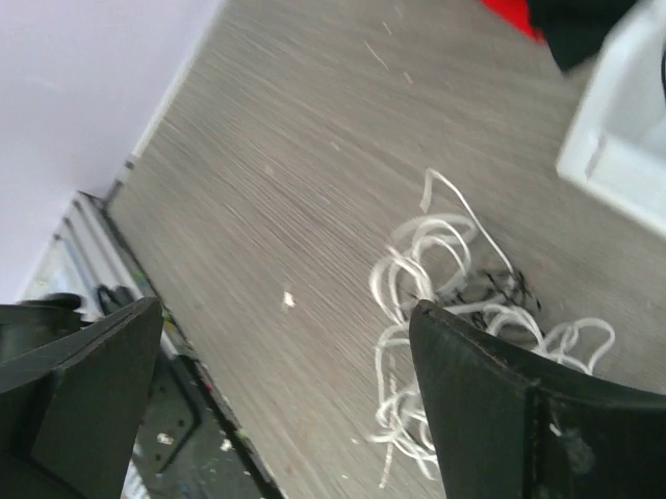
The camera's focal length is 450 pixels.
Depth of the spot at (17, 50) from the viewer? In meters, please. ~0.476 metres
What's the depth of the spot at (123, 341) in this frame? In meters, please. ~0.112 metres
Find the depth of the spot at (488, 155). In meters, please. ~0.289 metres
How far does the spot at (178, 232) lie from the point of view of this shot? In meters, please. ~0.453 metres
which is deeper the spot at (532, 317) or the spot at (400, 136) the spot at (400, 136)
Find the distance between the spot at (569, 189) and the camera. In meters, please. ~0.258 metres
